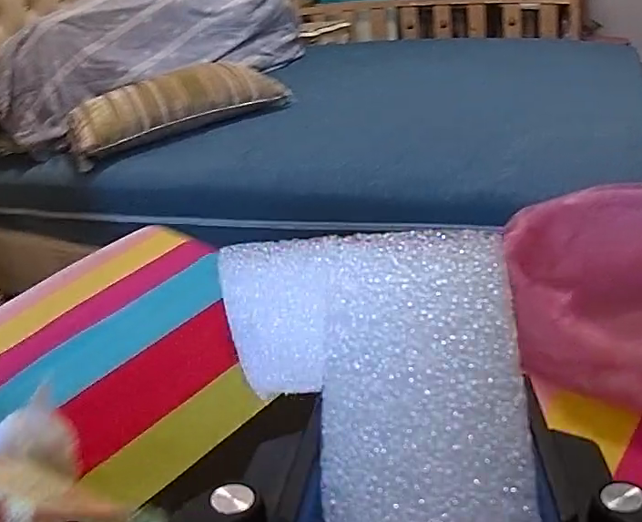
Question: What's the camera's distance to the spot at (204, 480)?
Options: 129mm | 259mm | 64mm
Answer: 259mm

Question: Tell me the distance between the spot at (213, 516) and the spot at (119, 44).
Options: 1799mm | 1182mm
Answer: 1799mm

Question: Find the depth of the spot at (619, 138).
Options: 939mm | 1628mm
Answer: 939mm

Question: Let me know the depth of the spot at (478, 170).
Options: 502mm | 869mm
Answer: 869mm

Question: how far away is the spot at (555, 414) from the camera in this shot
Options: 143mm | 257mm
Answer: 257mm

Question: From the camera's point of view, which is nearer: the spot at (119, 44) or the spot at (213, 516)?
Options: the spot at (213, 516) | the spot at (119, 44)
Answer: the spot at (213, 516)

